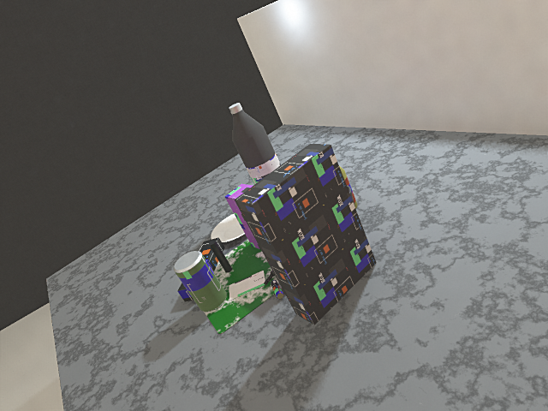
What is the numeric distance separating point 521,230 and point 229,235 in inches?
27.29

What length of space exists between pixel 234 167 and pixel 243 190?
67.4 centimetres

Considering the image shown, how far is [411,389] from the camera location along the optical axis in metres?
0.539

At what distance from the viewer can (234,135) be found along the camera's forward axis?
102.2cm

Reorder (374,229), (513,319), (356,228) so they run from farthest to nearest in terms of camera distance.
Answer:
1. (374,229)
2. (356,228)
3. (513,319)

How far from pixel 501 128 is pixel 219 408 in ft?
2.896

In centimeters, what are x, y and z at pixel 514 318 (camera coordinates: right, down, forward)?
(33.6, 15.7, 56.4)

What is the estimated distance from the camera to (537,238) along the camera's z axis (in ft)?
2.186

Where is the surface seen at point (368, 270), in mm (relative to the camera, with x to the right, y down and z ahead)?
(180, 123, 768)

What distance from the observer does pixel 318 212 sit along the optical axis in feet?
2.205

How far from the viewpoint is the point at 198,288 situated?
82.9 cm

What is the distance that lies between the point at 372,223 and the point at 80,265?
3.373 feet

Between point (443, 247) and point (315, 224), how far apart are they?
0.254 metres

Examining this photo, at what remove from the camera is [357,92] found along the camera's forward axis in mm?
1309

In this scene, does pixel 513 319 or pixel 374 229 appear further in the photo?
pixel 374 229

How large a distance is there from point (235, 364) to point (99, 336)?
43.3cm

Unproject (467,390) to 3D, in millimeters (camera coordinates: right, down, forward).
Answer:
(244, 233, 507)

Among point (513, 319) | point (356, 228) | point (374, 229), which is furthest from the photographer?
point (374, 229)

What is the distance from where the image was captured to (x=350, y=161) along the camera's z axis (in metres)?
1.205

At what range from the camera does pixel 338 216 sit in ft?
2.299

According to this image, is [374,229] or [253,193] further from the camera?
[374,229]

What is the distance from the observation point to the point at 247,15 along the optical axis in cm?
154.8

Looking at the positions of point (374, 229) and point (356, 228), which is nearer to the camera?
point (356, 228)
